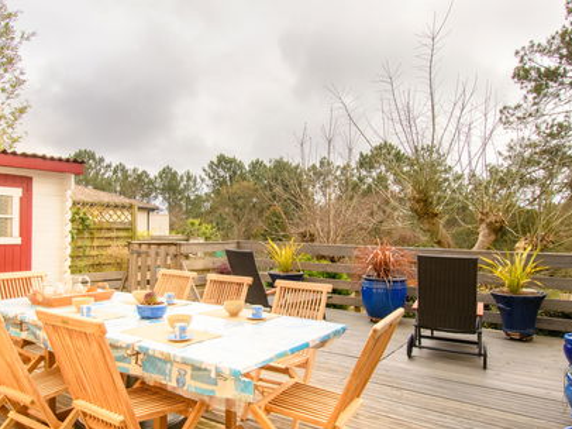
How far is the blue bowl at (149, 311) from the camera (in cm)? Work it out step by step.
Edges: (136, 310), (166, 309)
Real span: about 19.8 cm
Apparent span = sqrt((166 - 136)^2 + (310 - 309)^2) = 30 px
Focal length: about 460 px
Depth = focal length * real span / apparent span = 460 * 19.8 / 30 = 303.6 cm
